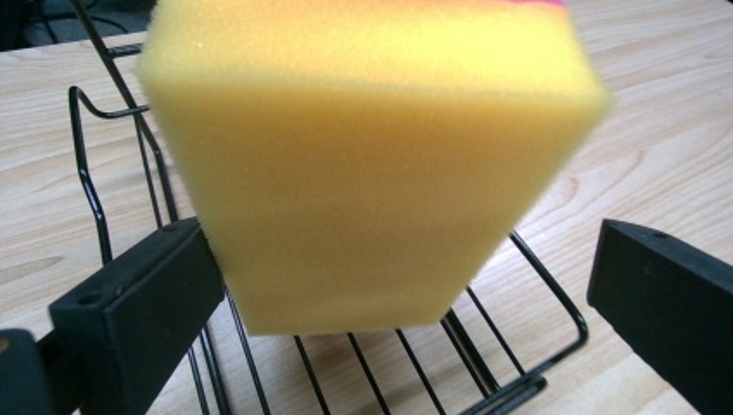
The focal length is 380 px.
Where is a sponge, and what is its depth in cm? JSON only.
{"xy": [376, 123], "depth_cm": 5.7}
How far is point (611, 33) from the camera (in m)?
0.341
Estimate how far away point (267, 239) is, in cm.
8.4
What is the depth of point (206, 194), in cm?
7.0
